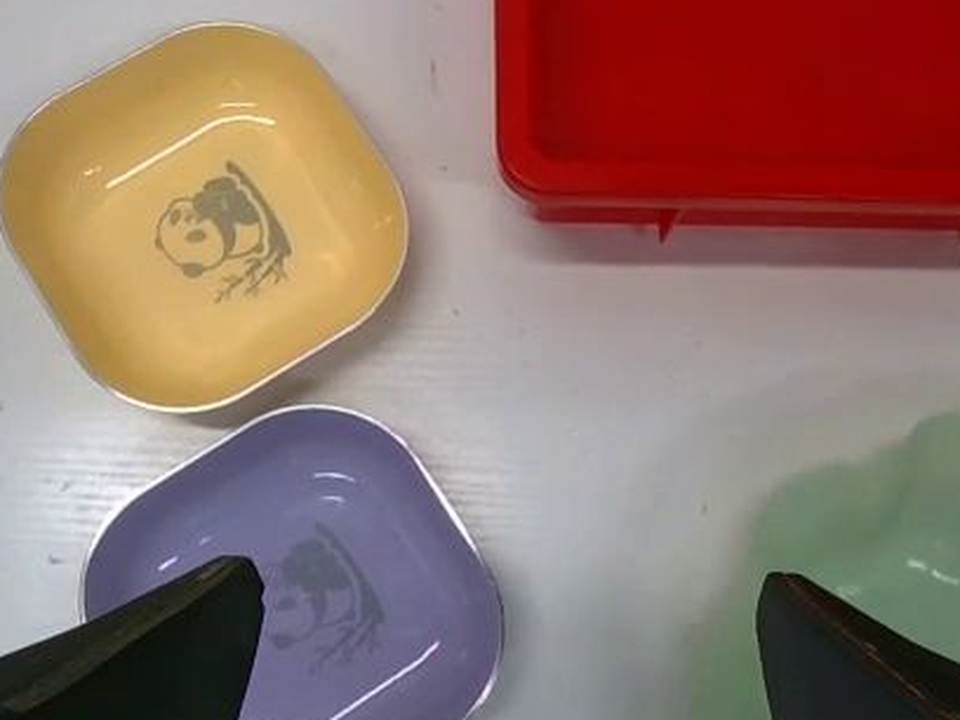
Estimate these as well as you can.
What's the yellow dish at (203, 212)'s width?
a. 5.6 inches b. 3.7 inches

a

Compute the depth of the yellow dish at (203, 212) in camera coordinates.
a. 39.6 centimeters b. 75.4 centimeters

a

